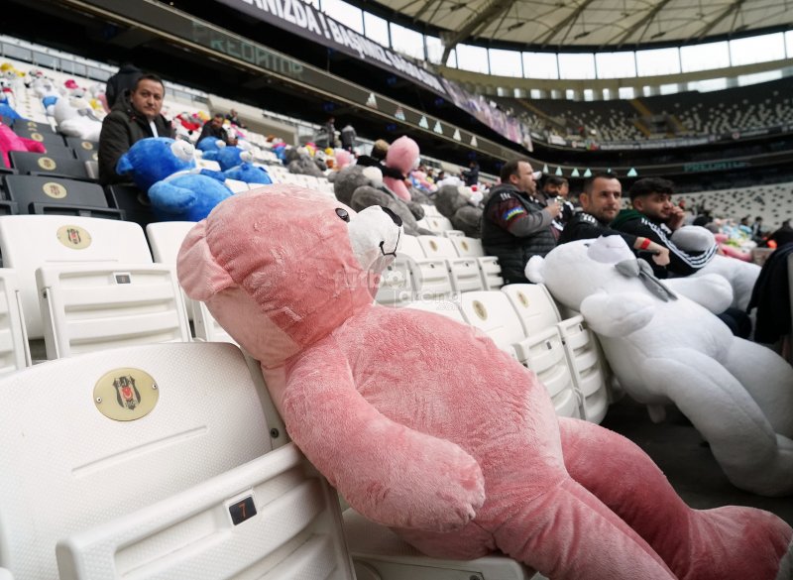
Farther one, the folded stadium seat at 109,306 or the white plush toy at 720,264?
That's the white plush toy.
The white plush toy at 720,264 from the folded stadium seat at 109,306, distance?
Around 3.01 m, point to point.
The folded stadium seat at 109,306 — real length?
Maybe 0.45 m.
